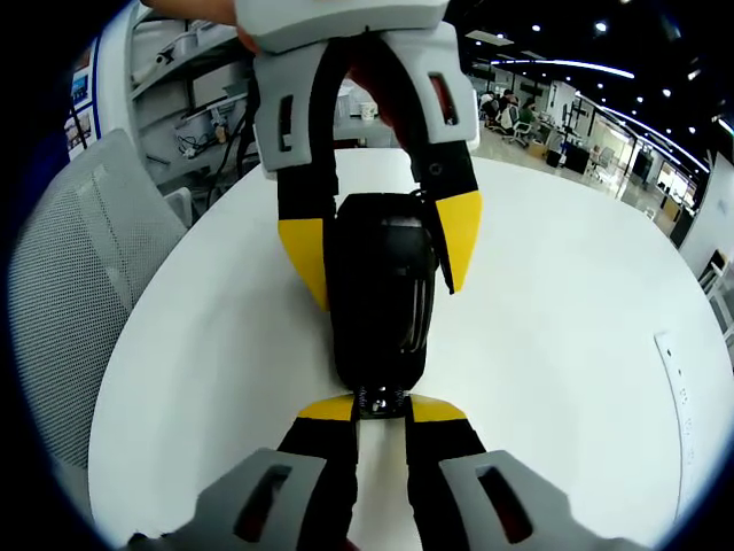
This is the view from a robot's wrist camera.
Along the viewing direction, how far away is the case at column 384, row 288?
Estimated at 9.7 centimetres.
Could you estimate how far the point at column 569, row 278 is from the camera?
Approximately 19.3 centimetres.
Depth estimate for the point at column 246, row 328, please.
Looks like 15.6 centimetres.
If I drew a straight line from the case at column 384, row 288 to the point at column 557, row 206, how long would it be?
About 38.8 centimetres.
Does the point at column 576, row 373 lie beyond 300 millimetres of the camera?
No.
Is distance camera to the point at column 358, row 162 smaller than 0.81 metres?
Yes.
